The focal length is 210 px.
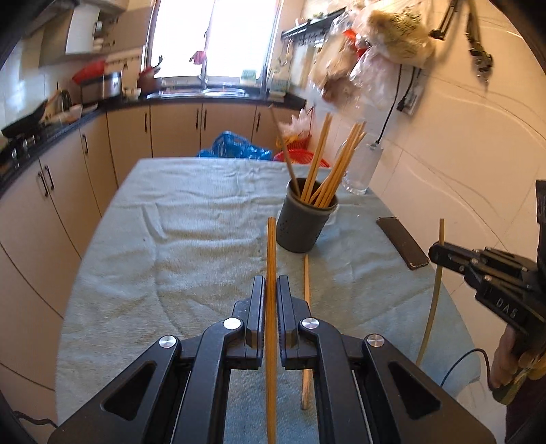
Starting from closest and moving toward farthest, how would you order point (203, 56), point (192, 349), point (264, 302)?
point (192, 349) < point (264, 302) < point (203, 56)

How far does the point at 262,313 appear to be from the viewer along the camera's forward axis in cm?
8.8

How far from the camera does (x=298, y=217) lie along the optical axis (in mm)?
304

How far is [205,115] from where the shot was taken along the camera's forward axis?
3.982ft

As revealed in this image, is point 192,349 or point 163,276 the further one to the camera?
point 163,276

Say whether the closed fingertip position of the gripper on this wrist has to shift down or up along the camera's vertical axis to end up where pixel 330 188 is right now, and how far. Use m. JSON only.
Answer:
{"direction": "up", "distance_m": 0.097}

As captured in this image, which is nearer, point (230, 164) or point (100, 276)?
point (100, 276)

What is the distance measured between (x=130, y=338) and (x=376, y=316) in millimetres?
343

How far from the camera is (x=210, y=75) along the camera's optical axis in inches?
57.47

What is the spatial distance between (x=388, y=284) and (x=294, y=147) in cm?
110.7

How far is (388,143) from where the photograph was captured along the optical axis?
0.66m

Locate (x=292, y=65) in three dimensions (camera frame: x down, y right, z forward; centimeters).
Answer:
(-136.5, 17.5, 136.8)

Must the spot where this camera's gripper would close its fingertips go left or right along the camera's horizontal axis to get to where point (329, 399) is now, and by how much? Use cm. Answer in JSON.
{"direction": "right", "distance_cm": 1.7}

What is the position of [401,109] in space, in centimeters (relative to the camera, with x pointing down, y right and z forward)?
(-41.4, 45.6, 54.4)

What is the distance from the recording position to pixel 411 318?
0.28 metres

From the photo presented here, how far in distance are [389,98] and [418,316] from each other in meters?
0.71

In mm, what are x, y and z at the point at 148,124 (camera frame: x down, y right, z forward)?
(-707, -840, 1125)

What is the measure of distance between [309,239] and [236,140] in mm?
748

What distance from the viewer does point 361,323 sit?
264 mm

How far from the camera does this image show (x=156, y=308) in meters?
0.23

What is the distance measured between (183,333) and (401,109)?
2.769 feet

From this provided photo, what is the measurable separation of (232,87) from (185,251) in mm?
1764

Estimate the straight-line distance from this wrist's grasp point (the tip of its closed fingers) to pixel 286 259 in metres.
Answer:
0.21

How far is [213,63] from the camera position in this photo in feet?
4.56

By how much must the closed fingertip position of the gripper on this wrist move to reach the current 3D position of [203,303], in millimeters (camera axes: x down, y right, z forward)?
(63, -88, 118)

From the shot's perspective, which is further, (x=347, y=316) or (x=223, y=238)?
(x=223, y=238)

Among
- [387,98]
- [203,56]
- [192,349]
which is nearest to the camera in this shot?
[192,349]
